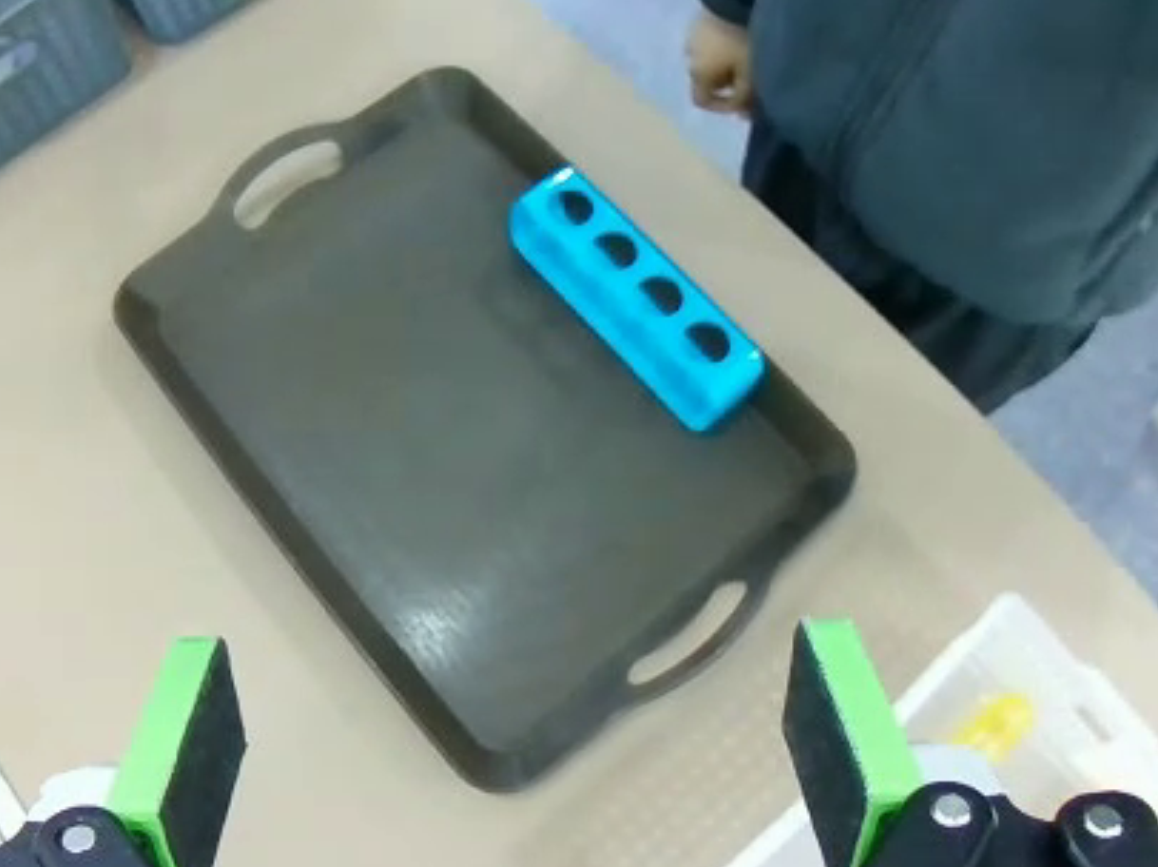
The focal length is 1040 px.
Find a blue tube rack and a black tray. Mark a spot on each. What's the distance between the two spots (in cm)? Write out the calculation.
Blue tube rack: at (631, 303), depth ~ 57.7 cm
Black tray: at (440, 511), depth ~ 58.9 cm
Gap in the image plane ~ 16.0 cm
Depth gap = 58.9 - 57.7 = 1.2 cm
Total distance = sqrt(gap in the image plane**2 + depth gap**2) = sqrt(16.0**2 + 1.2**2) = 16.0 cm
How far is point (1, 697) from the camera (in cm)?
55.1
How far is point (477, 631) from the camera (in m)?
0.561
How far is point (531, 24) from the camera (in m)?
0.734
